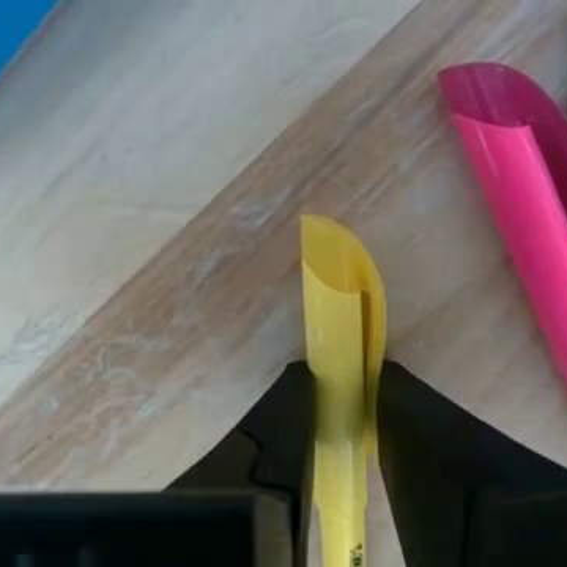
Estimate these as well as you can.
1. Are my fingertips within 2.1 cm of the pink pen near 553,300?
No.
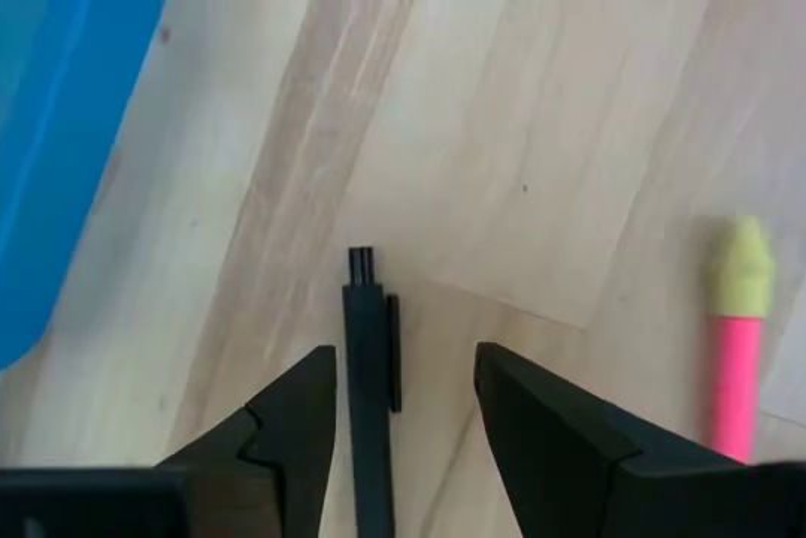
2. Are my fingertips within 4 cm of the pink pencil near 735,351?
No.
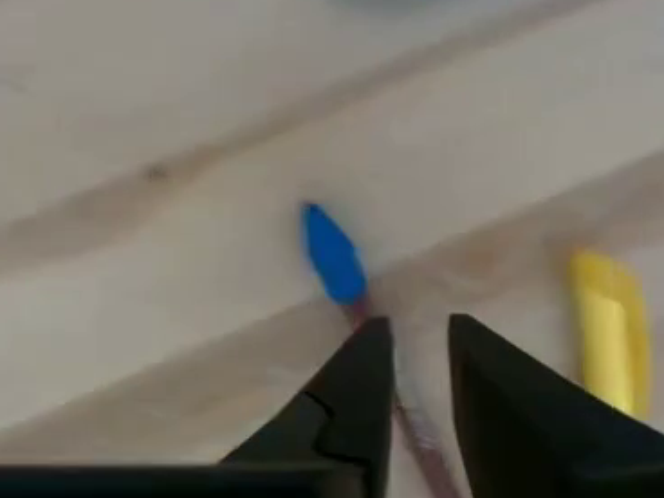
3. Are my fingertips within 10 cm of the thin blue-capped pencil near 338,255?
Yes.
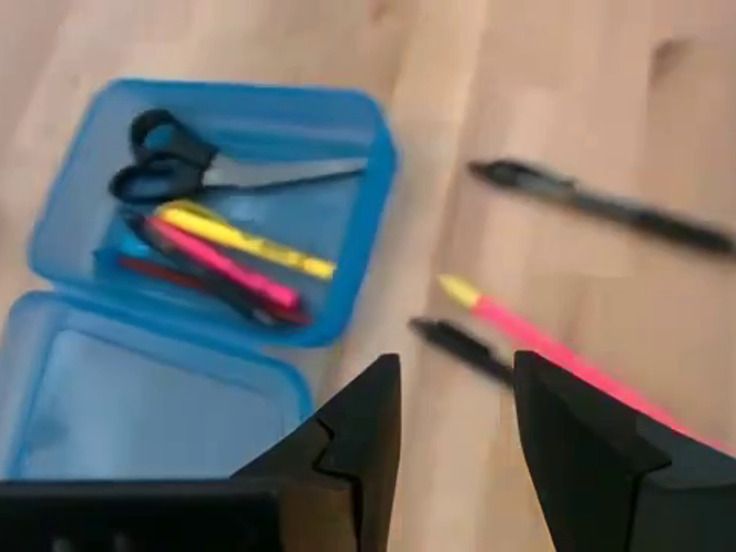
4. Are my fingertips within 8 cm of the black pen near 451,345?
No.
